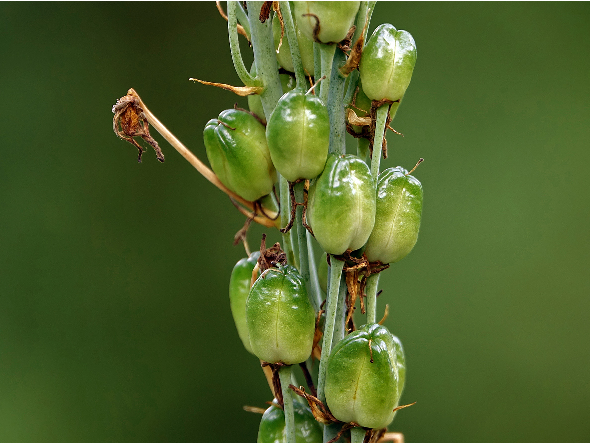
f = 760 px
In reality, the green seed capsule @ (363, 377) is 1.0 cm wide.
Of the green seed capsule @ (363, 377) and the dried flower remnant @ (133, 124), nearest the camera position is the green seed capsule.
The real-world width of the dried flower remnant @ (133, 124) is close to 0.6 cm.
